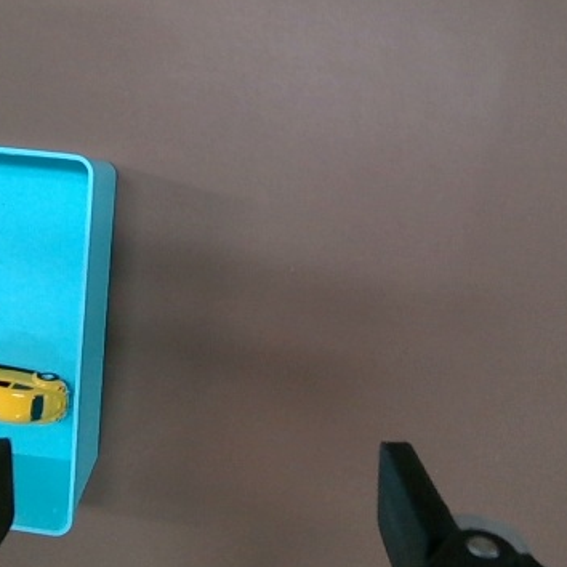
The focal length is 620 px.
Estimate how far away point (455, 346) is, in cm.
58.0
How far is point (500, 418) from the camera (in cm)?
58.5
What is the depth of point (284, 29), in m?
0.555
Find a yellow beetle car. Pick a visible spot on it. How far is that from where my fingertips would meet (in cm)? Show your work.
Where the fingertips would meet: pixel (198, 454), depth ≈ 16.4 cm
Yellow beetle car: pixel (16, 396), depth ≈ 57.1 cm
Forward = object depth − fingertip depth = 57.1 − 16.4 = 40.7 cm
Right of the fingertips ≈ -19.3 cm
Down from the fingertips ≈ 10.1 cm
Straight-line distance = √(forward² + right² + down²) = √(40.7² + (-19.3)² + 10.1²) = 46.2 cm
